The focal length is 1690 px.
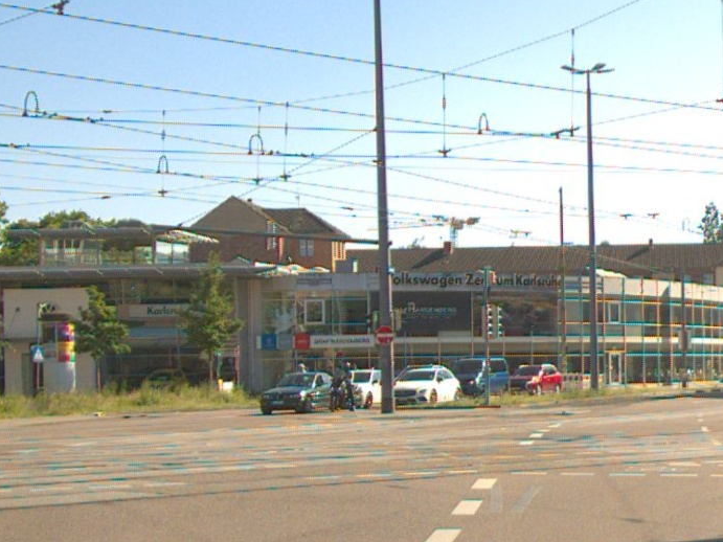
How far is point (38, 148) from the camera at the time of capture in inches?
1238

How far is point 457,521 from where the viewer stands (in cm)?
1713

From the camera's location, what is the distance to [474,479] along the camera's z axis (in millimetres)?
22160

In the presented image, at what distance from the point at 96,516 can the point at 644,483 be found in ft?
23.2

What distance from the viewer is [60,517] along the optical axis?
17.9 meters

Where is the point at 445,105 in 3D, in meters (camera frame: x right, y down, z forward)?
(1.66, -3.13, 33.91)

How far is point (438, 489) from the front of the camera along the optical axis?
67.8 ft

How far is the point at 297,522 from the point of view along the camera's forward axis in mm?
17247

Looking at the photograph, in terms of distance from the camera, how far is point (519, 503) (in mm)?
18805

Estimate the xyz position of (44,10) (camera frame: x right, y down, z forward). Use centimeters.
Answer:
(-372, -294, 2125)

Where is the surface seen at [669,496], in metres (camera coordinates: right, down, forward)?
(3.57, 2.52, 19.48)

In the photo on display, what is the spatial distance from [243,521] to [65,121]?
12343 mm

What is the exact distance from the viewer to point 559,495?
1977 cm

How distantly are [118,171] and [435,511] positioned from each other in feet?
60.1

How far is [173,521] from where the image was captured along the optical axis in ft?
57.5

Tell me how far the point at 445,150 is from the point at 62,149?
23.8 feet
